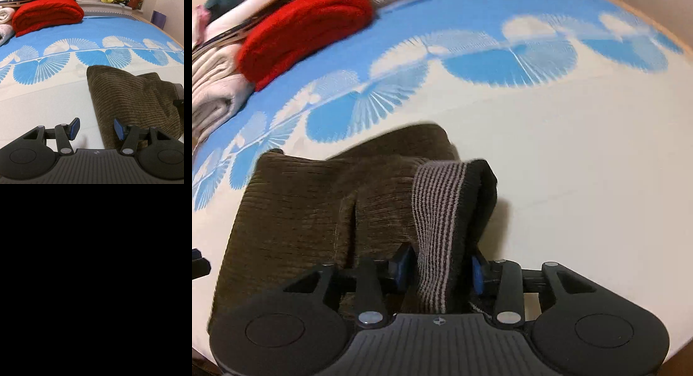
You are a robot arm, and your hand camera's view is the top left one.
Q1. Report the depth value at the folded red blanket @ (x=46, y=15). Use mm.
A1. Approx. 557 mm

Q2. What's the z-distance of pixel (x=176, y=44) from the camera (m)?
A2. Approx. 0.656 m

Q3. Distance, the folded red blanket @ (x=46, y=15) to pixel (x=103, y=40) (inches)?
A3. Approx. 18.3 in

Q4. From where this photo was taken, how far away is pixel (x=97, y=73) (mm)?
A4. Approx. 232 mm

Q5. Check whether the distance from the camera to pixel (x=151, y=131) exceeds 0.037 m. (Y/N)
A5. Y

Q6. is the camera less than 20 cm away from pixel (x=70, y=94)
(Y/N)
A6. N

